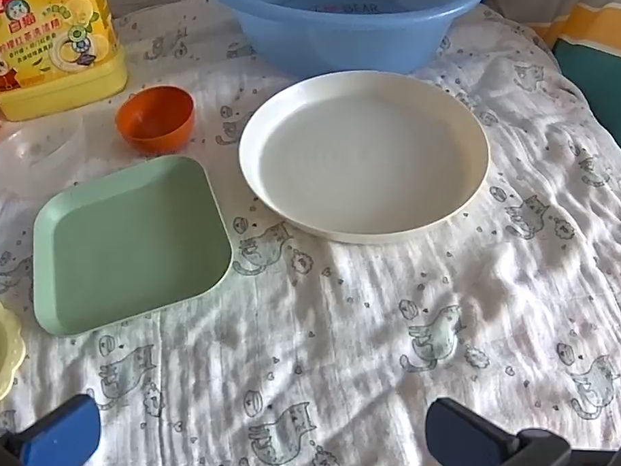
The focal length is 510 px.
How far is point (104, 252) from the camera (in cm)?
35.5
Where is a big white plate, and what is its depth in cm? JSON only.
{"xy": [365, 153], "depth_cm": 37.8}
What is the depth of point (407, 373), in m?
0.27
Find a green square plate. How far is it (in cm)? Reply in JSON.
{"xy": [129, 245], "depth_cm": 35.7}
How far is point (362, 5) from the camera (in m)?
0.51
